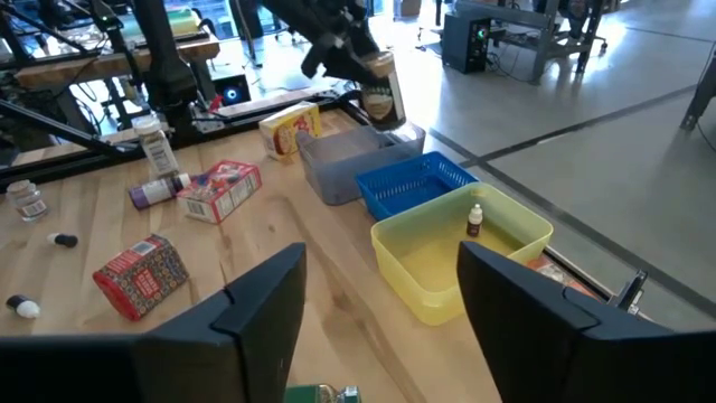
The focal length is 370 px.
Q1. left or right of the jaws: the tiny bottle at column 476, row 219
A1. right

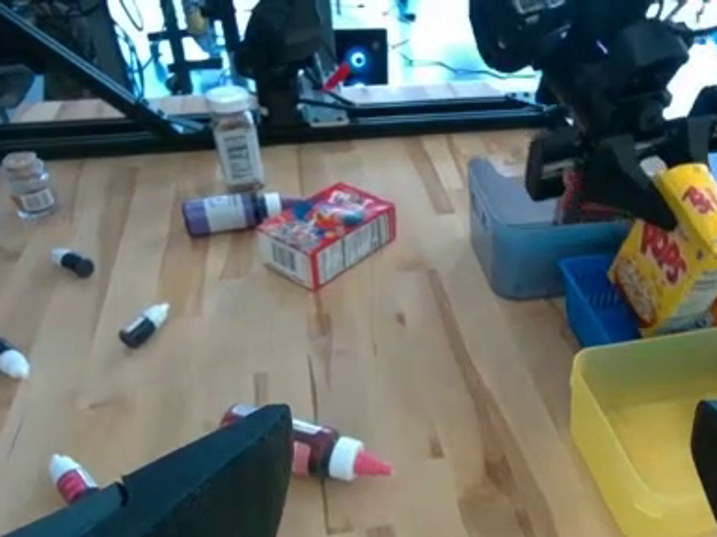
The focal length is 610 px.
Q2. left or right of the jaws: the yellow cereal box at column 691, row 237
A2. right

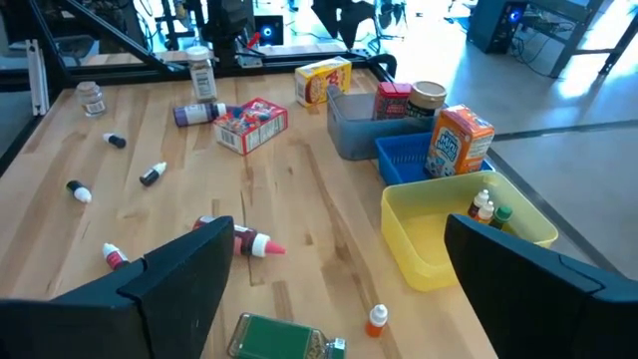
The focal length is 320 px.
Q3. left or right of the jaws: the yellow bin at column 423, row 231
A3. right

